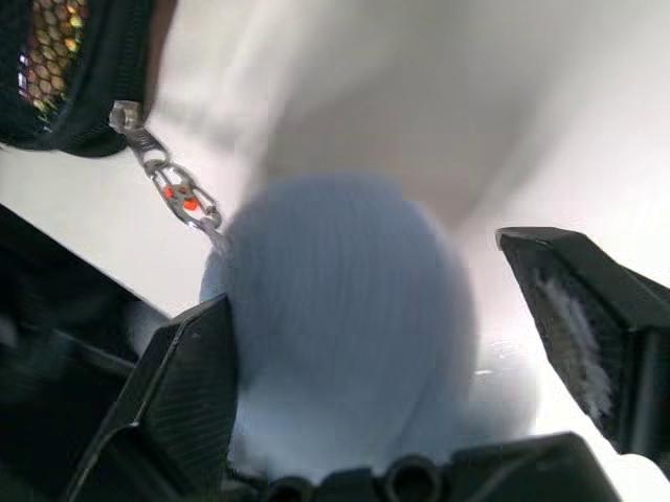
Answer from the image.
Please report the distance between the lens and the pale blue fluffy ball @ (345,315). Roughly is fine. Write numbers in words.
Answer:
Nine centimetres
Looking at this photo, is pixel (210,292) farther from the camera than pixel (650,455)? (Y/N)
Answer:
Y
Tell me how far into the scene pixel (328,448) sits, measured from the camera. Roughly is fine. Write numbers in words.
Answer:
Nine centimetres
Tell me how far into the scene pixel (378,204) sits, measured from the camera. Roughly is fine. Write numbers in words.
Answer:
Nine centimetres
